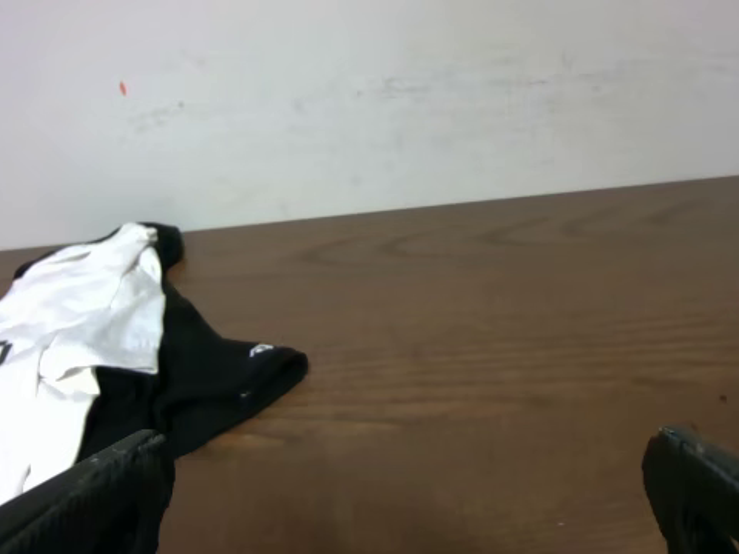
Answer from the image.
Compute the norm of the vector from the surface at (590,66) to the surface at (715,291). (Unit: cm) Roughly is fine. Approx. 29 cm.
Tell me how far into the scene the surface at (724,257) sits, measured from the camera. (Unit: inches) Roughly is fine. Approx. 18 in.
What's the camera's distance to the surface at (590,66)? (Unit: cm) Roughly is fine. Approx. 55 cm.
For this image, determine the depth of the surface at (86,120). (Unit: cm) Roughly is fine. Approx. 55 cm.
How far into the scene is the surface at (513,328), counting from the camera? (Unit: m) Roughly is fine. Approx. 0.40 m.
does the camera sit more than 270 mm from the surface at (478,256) Yes.
